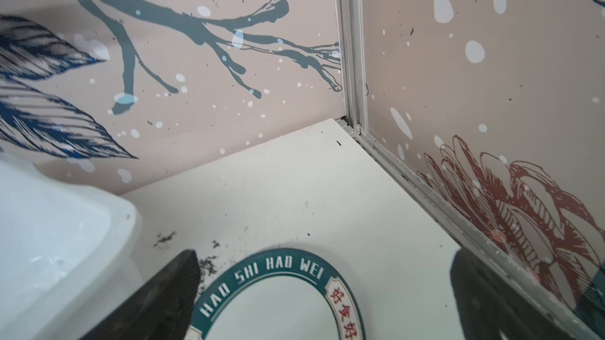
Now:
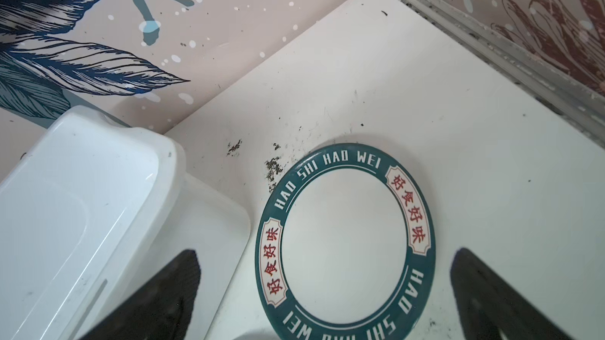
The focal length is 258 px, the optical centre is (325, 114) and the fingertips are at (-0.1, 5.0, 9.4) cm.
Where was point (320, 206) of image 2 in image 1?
[254, 313]
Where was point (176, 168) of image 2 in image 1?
[132, 232]
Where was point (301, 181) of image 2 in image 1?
[237, 285]
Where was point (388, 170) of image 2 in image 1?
[329, 281]
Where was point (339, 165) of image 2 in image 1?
[281, 272]
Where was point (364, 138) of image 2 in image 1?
[309, 247]
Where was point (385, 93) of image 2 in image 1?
[333, 209]
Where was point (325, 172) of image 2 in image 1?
[265, 278]
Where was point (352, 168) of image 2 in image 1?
[294, 276]
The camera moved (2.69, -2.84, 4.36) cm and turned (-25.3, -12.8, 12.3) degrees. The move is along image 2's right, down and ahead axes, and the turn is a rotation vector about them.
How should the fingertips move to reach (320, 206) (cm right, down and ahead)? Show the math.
In image 1: (254, 313)
Lens distortion: small, but non-square pixels can throw off triangulation
Estimated depth ~ 28.7 cm
Right of the camera ~ -0.6 cm
Down from the camera ~ 9.6 cm
Offset = (right, down, depth) - fingertips = (-0.6, 9.6, 28.7) - (-0.1, 5.0, 9.4) = (-0.5, 4.6, 19.3) cm
Between the fingers? no
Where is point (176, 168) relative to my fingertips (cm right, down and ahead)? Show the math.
In image 1: (132, 232)
Lens distortion: small
Corrected for the turn = (132, 232) rotated by (25.3, 12.8, -12.3) degrees = (236, 130)
Disparity in x = 236 - 176 = 60 px
Pixels from centre = 236 - 325 = -89 px
Depth = (focal length * move right - pixels from centre * move ahead) / disparity = (258 * 2.69 - (-89) * 4.36) / 60 = (694.02 - (-388.04)) / 60 = 1082.06 / 60 = 18.0 cm
Right of the camera ~ -10.4 cm
Down from the camera ~ 3.6 cm
Offset = (right, down, depth) - fingertips = (-10.4, 3.6, 18.0) - (-0.1, 5.0, 9.4) = (-10.3, -1.4, 8.6) cm
Between the fingers? no
